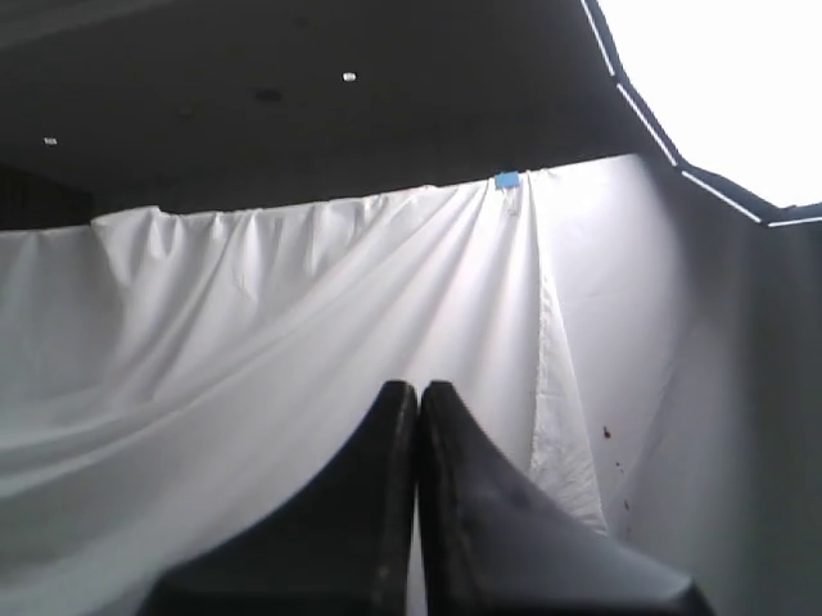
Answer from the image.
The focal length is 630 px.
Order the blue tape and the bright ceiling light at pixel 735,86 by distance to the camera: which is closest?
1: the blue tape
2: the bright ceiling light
2
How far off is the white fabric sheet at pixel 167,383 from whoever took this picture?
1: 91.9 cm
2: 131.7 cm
2
